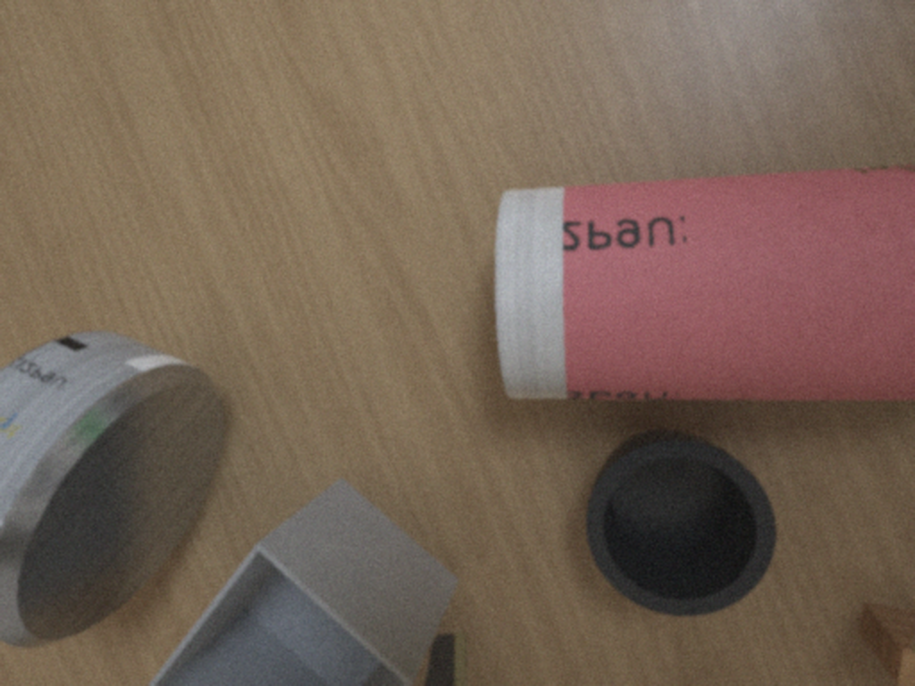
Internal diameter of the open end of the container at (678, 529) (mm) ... 38
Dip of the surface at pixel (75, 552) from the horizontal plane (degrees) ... 90
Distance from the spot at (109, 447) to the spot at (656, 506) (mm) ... 153
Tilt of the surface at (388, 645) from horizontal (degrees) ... 89
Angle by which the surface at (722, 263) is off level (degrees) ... 11
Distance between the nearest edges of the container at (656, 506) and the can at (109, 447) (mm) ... 118
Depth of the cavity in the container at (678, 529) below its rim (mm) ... 26
